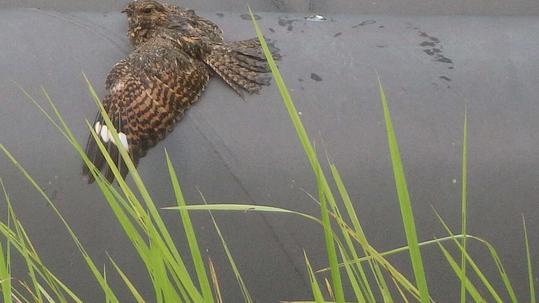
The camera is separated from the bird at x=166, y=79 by 45.4 inches.
